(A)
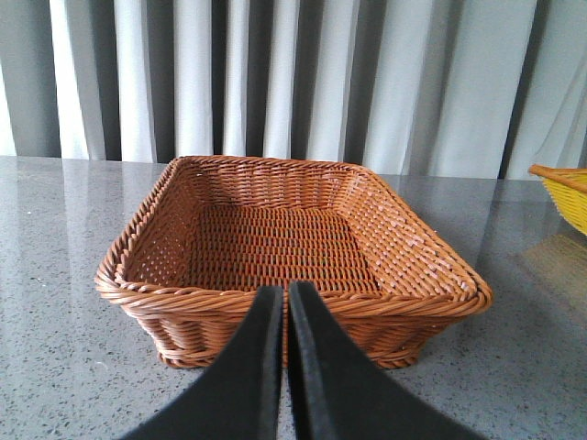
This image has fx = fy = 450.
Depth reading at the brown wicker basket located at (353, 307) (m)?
0.258 m

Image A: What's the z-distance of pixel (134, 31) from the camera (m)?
0.701 m

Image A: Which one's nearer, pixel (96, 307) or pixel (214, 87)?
pixel (96, 307)

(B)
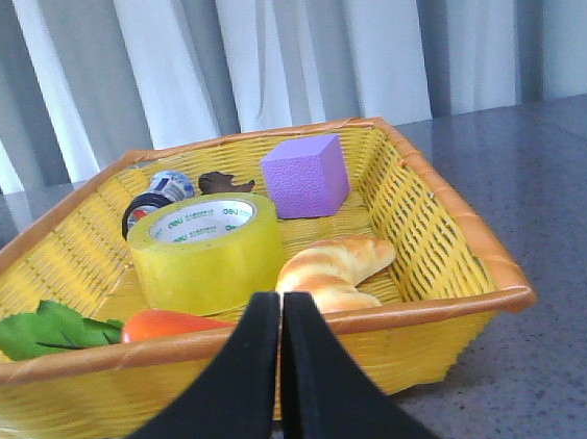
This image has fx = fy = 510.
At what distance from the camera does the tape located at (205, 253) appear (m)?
0.335 m

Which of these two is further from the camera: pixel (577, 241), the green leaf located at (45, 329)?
pixel (577, 241)

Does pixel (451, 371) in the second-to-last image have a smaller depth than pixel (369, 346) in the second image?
no

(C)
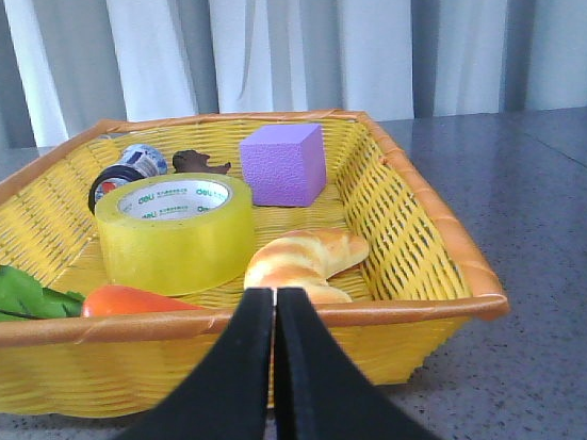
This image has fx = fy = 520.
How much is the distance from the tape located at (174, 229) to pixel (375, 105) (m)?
0.499 m

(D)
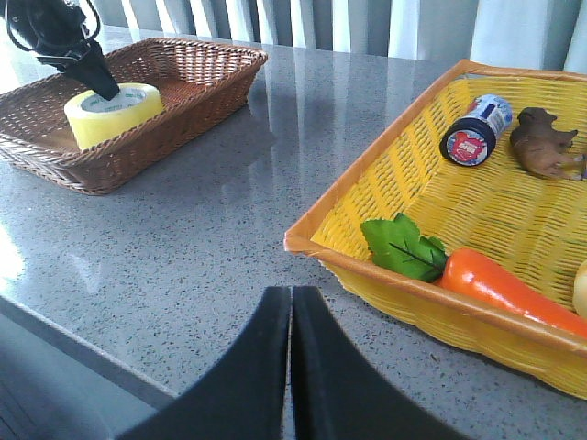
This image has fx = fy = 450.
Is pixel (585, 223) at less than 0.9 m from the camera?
yes

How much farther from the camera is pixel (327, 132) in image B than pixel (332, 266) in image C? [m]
0.216 m

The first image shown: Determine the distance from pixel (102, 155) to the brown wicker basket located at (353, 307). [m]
0.640 m

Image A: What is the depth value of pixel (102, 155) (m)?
0.769 m

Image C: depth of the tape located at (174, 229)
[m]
0.329 m

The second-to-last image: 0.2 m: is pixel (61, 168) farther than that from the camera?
yes

